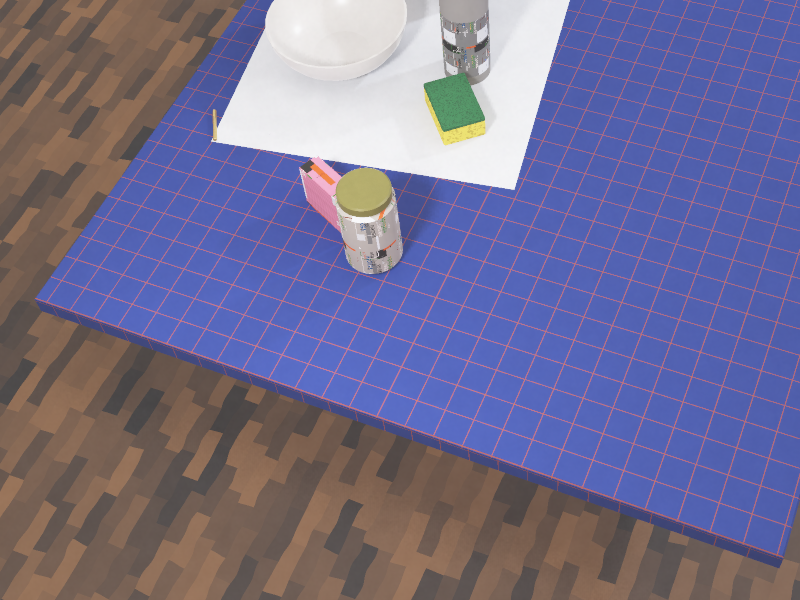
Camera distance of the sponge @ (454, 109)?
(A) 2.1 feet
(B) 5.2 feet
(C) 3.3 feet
B
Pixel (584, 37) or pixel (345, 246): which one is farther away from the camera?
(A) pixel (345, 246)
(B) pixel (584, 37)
B
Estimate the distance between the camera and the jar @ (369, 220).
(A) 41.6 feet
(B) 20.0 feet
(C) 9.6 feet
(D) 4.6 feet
D
